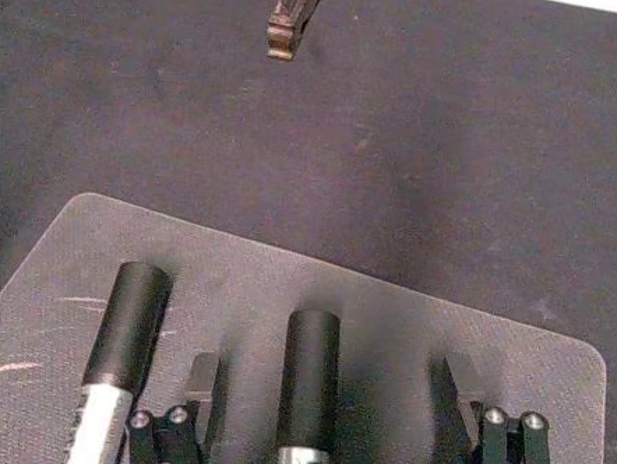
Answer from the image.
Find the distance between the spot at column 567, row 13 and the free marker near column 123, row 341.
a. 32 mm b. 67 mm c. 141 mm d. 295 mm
d
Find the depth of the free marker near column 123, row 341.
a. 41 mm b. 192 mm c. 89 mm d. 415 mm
b
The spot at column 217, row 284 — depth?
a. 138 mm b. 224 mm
b
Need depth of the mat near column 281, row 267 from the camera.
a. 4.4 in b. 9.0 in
b
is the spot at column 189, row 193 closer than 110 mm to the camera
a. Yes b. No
b
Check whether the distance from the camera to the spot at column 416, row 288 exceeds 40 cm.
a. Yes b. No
b
